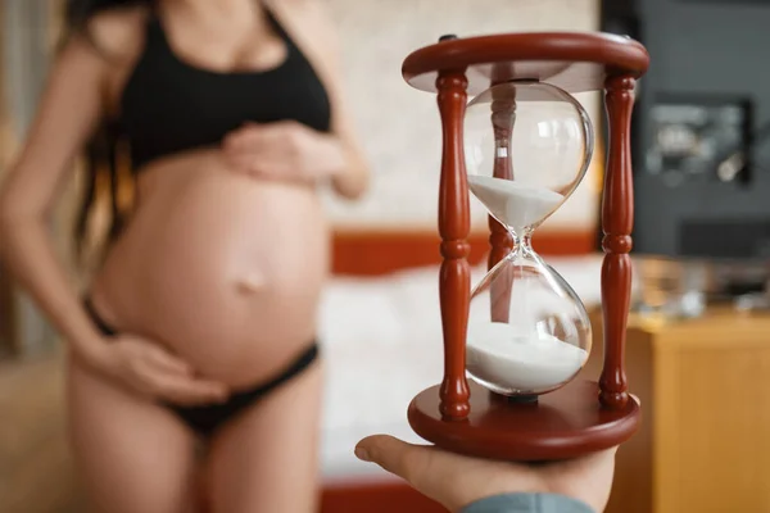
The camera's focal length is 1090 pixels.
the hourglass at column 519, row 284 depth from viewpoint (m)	0.55
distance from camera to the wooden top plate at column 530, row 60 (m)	0.50
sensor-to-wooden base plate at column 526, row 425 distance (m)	0.51
